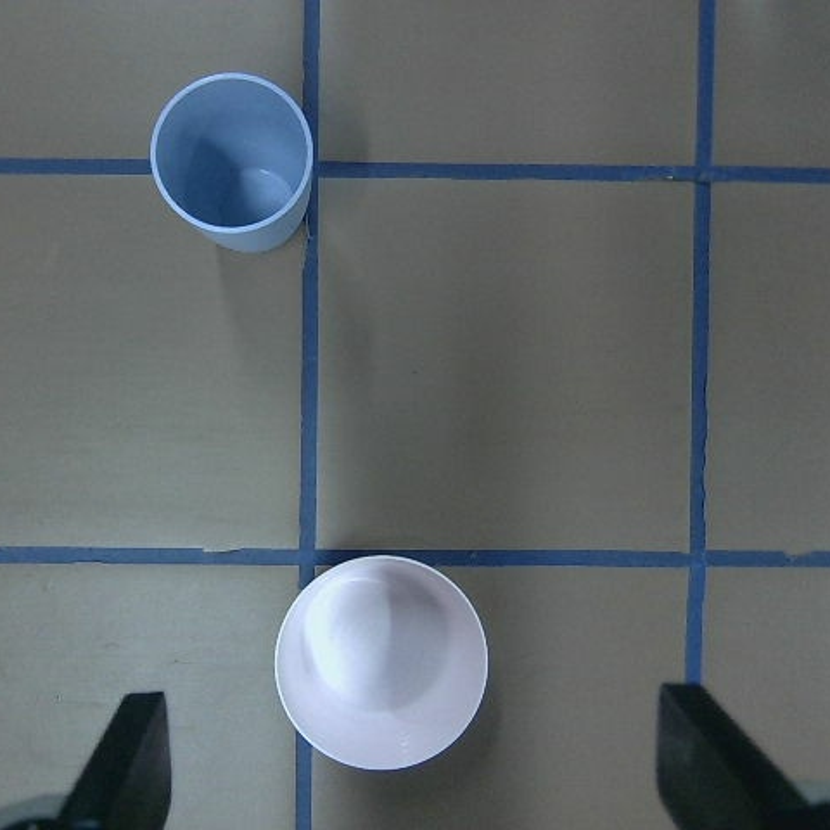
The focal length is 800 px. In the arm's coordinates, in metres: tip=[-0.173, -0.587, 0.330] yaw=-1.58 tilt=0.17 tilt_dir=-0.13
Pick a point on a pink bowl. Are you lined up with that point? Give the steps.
Pink bowl: at (381, 661)
Going straight down, the gripper lands at: (360, 541)
Error right in the image: about 0.011 m
Error up in the image: about -0.074 m
Image right, in the arm's axes = (cos(yaw), sin(yaw)) = (cos(-1.58), sin(-1.58)) = (-0.009, -1.000)
Image up, in the arm's axes = (-sin(yaw), cos(yaw)) = (1.000, -0.009)
Move = error right * image right + error up * image up = 0.011 * (-0.009, -1.000) + (-0.074) * (1.000, -0.009) = (-0.074, -0.010) m
New position = tip + move = (-0.173, -0.587) + (-0.074, -0.010) = (-0.247, -0.597) m
Distance to move = sqrt((-0.074)^2 + (-0.010)^2) = 0.075 m
Lined up (within 0.02 m)? 0.075 >= 0.02, so no
